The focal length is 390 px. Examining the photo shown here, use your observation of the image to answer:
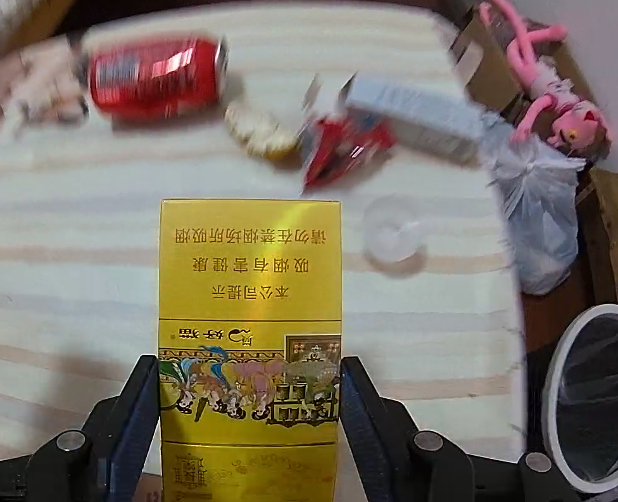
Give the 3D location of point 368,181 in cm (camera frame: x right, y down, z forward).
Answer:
(4.4, -5.0, 27.9)

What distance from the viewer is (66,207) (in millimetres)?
269

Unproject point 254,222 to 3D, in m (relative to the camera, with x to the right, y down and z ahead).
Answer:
(-0.016, -0.008, 0.113)

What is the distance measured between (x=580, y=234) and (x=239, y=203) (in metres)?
0.854

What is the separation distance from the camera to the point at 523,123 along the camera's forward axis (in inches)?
24.76

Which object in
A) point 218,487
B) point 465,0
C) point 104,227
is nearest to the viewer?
point 218,487

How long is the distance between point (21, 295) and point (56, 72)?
10.35 inches

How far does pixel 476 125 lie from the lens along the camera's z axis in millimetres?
263

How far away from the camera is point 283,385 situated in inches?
4.27

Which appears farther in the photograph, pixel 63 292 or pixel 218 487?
pixel 63 292

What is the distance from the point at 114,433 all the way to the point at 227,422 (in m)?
0.039

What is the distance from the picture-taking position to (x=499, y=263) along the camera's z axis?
25.7 centimetres

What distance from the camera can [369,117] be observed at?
27.1cm

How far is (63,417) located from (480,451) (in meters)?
0.278

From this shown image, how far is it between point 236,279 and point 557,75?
100.9cm

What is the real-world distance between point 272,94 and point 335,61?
0.234 feet

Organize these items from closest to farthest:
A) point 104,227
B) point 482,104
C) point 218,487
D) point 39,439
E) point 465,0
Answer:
point 218,487, point 39,439, point 104,227, point 482,104, point 465,0

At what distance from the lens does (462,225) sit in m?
0.267

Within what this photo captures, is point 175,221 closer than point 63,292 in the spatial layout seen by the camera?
Yes

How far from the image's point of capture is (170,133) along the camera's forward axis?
0.294 m

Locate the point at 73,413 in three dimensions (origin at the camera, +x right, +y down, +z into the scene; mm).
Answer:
(-154, 110, 210)

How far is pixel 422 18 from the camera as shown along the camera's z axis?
364 millimetres
